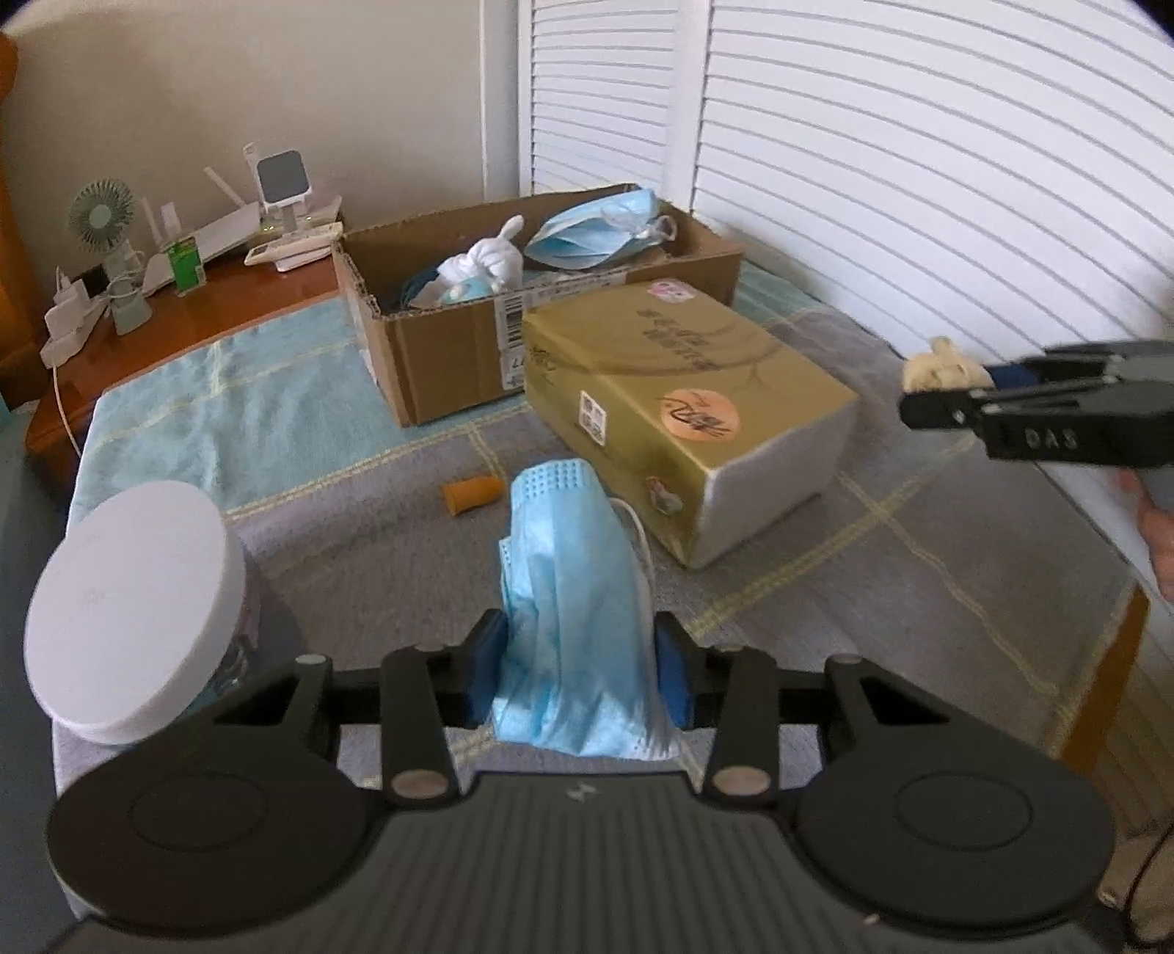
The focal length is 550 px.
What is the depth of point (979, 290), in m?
0.286
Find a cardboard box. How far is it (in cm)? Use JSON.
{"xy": [703, 422], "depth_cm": 19.4}
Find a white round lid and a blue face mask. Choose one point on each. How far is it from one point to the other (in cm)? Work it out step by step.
White round lid: pixel (136, 601), depth ≈ 12.6 cm
Blue face mask: pixel (577, 690), depth ≈ 12.2 cm
Difference across the image ≈ 13.7 cm
Depth difference = 12.6 - 12.2 = 0.4 cm
Total distance = √(difference across the image² + depth difference²) = √(13.7² + 0.4²) = 13.7 cm
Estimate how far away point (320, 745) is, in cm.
7.1
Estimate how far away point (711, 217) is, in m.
0.494
